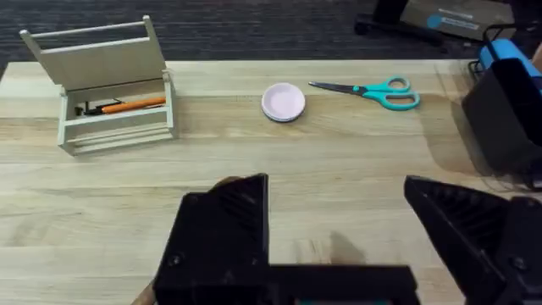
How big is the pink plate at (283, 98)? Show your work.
Physical span ~ 8.0 cm
Opposite edges: (262, 102), (305, 102)
Span in the image = 305 - 262 = 43 px
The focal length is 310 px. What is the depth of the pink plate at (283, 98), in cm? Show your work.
Distance = focal length * physical span / span in the image = 310 * 8.0 / 43 = 57.7 cm
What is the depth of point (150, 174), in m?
0.526
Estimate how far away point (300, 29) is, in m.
1.894
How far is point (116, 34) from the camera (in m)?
1.840
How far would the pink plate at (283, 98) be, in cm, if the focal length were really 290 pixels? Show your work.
Distance = focal length * physical span / span in the image = 290 * 8.0 / 43 = 54.0 cm
